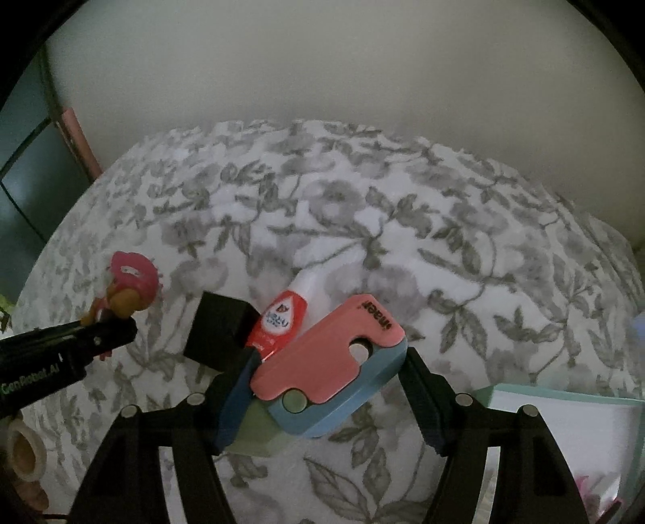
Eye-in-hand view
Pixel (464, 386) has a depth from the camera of 14.3 cm.
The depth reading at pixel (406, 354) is 10.4 cm.
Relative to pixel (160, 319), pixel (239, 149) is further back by 14.0 cm.
